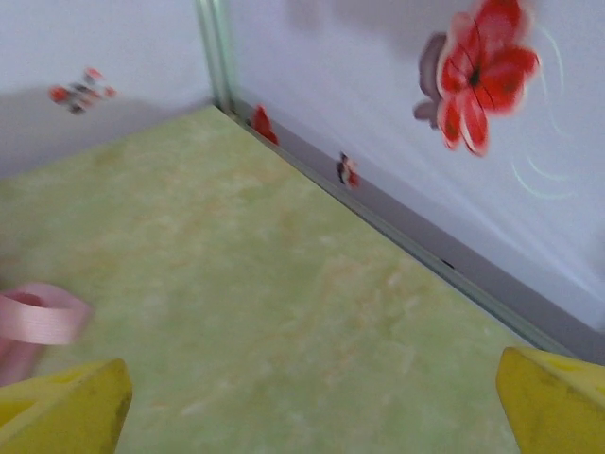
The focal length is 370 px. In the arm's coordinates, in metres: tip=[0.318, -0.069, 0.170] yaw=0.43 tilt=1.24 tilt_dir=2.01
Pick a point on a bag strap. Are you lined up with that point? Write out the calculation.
Bag strap: at (38, 317)
Going straight down, the gripper lands: below the picture
Offset right in the picture ≈ -0.193 m
Offset up in the picture ≈ 0.098 m
Picture right, in the arm's axes = (cos(yaw), sin(yaw)) = (cos(0.43), sin(0.43)) = (0.909, 0.417)
Picture up, in the arm's axes = (-sin(yaw), cos(yaw)) = (-0.417, 0.909)
Move = offset right * picture right + offset up * picture up = -0.193 * (0.909, 0.417) + 0.098 * (-0.417, 0.909) = (-0.216, 0.009) m
Target = tip + move = (0.318, -0.069) + (-0.216, 0.009) = (0.102, -0.060) m
Distance to move = sqrt((-0.216)^2 + 0.009^2) = 0.216 m
Lined up (within 0.02 m)? 0.216 >= 0.02, so no
